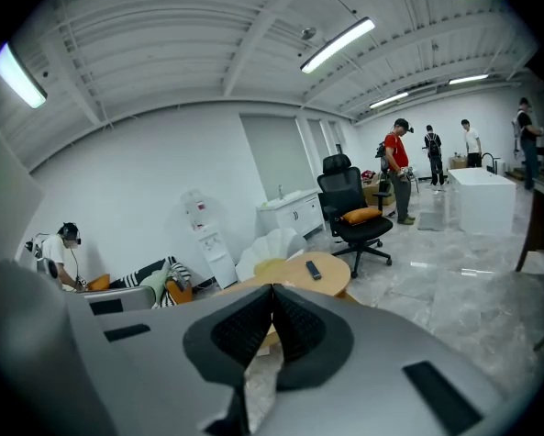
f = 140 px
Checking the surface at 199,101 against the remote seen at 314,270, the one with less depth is the remote seen at 314,270.
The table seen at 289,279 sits 0.8 metres from the camera.
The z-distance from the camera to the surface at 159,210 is 1.5 metres.
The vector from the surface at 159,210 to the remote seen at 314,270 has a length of 1.8 metres.
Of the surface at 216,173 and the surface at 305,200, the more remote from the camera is the surface at 305,200.
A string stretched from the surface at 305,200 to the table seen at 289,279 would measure 1.5 metres.
